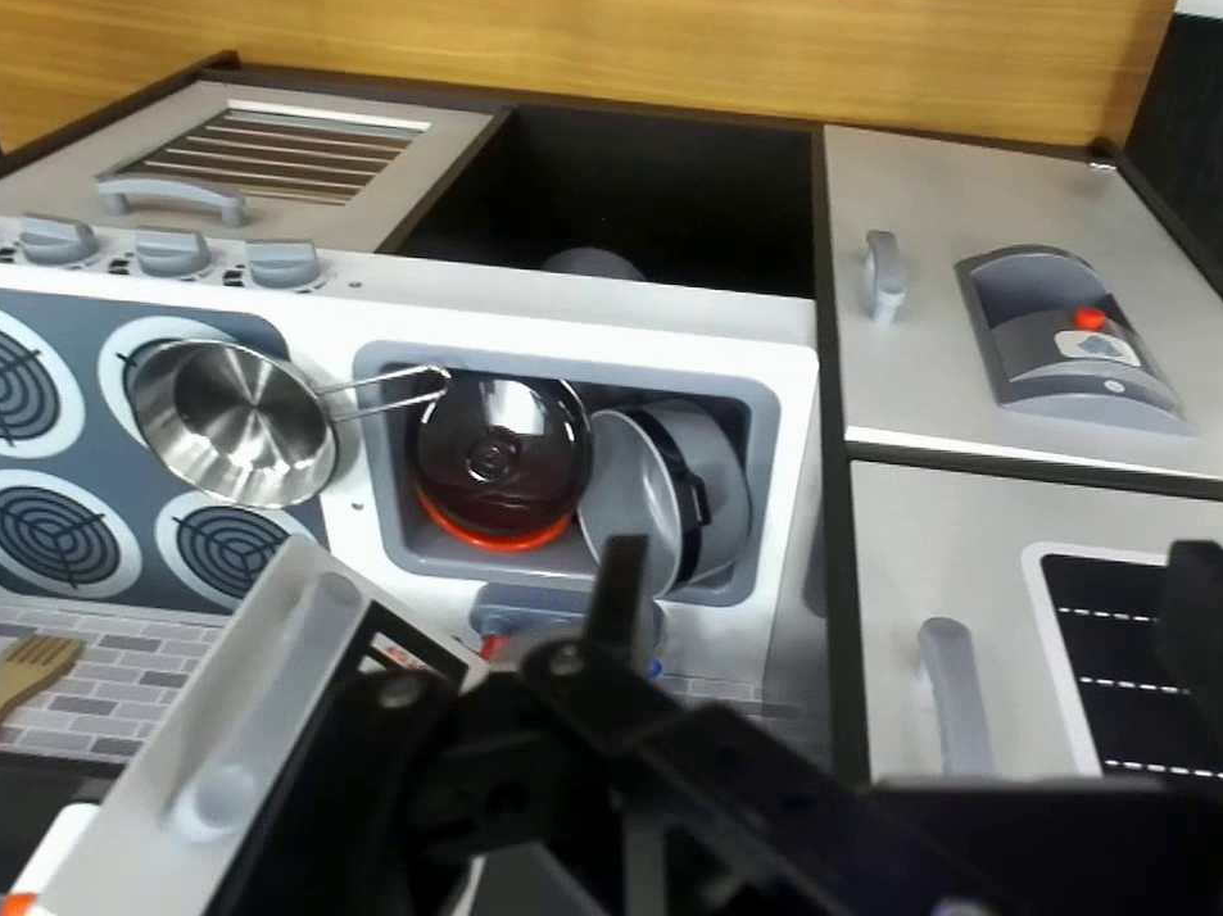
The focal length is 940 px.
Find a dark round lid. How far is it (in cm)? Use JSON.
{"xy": [504, 436], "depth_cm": 59.7}
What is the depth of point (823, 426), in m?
0.490
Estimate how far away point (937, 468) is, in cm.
47.0
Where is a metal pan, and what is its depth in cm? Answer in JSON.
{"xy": [236, 420], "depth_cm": 58.3}
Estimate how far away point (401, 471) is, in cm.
61.0
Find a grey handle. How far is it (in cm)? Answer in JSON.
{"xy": [185, 189], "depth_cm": 64.5}
